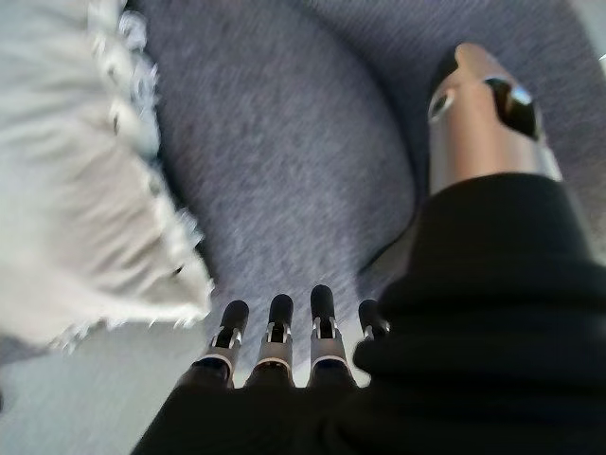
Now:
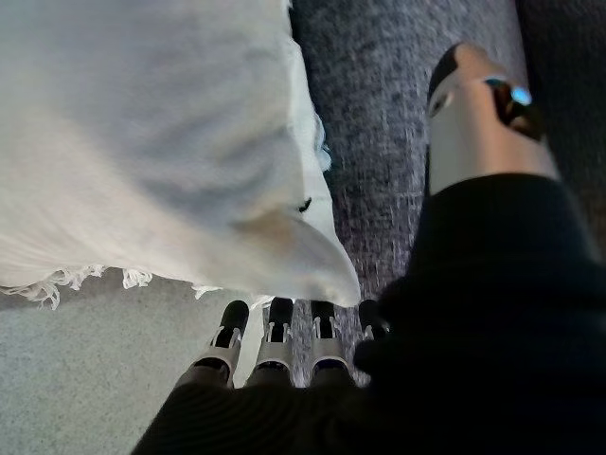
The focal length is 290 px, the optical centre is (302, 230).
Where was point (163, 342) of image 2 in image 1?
[152, 365]
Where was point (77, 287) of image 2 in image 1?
[84, 334]
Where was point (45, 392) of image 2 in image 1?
[74, 413]
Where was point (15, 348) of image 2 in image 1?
[48, 386]
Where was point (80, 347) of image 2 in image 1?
[92, 378]
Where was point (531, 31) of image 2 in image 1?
[387, 74]
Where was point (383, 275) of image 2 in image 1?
hidden
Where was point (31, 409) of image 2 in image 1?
[66, 426]
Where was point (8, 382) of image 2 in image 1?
[48, 410]
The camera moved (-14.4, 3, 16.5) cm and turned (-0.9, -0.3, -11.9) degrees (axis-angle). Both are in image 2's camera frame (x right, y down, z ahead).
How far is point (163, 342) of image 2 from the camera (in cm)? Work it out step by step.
Match in image 1: (152, 365)
Lens distortion: small
Without the rotation = (152, 365) rotated by (0.9, 0.3, 11.9) degrees = (131, 326)
Shift in x = 131 − 163 = -32 px
Pixels from centre = 131 − 302 = -171 px
Depth = (focal length × move right − pixels from centre × move ahead) ÷ shift = (290 × (-14.4) − (-171) × 16.5) ÷ (-32) = (-4176 − (-2821.5)) ÷ (-32) = -1354.5 ÷ (-32) = 42.3 cm
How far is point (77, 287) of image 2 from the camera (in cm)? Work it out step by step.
Match in image 1: (84, 334)
Lens distortion: small
Without the rotation = (84, 334) rotated by (0.9, 0.3, 11.9) degrees = (71, 282)
Shift in x = 71 − 77 = -6 px, too small to triangulate
Estimated depth ≈ 35.1 cm
